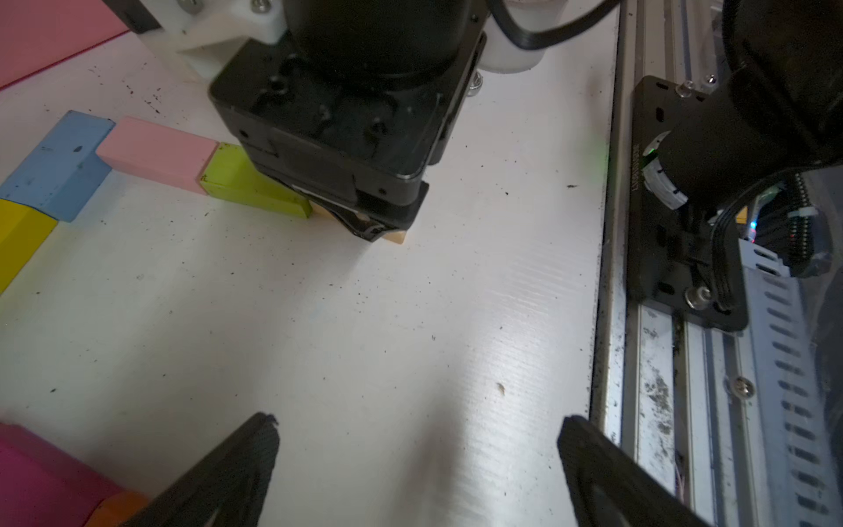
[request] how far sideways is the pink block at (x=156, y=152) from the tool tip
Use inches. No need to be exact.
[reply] Left: 6 in.
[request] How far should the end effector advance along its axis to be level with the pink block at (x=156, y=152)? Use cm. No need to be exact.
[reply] 12 cm.
